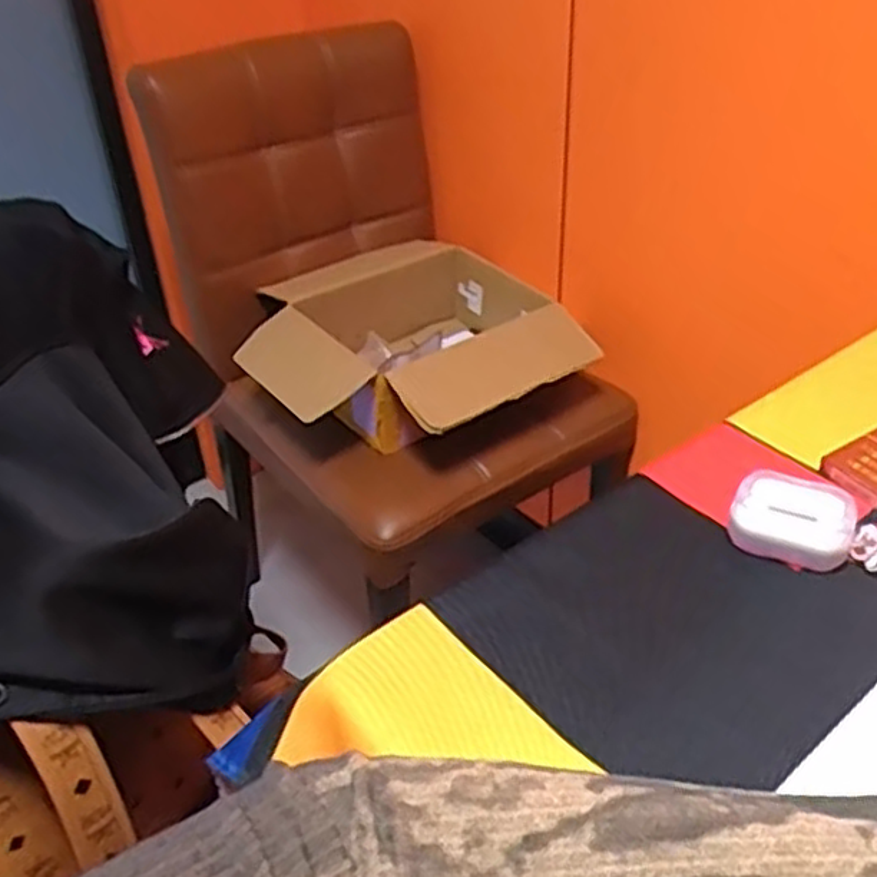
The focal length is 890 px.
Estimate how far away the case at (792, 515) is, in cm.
50.2
